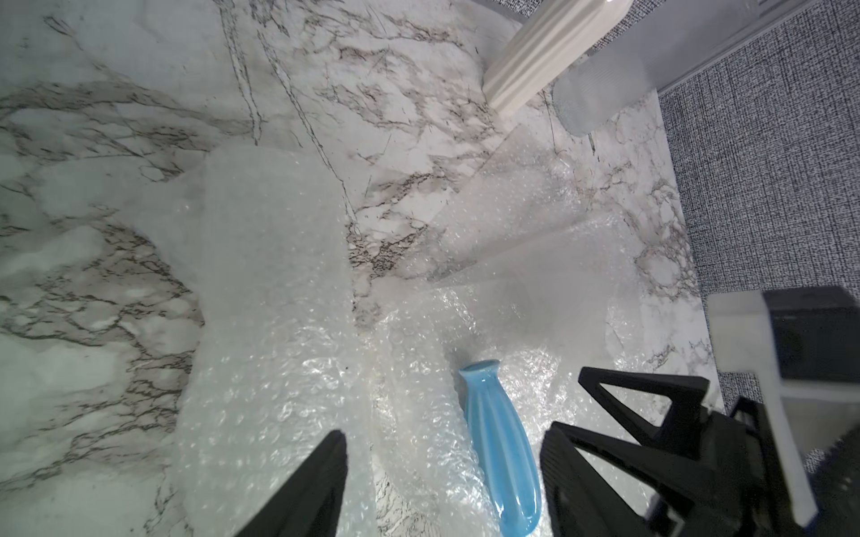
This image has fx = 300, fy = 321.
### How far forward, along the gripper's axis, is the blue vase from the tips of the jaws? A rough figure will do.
9 centimeters.

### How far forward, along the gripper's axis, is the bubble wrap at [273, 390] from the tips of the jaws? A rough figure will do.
4 centimeters.

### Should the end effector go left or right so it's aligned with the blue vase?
Right.

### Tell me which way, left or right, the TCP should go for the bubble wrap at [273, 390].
Left.

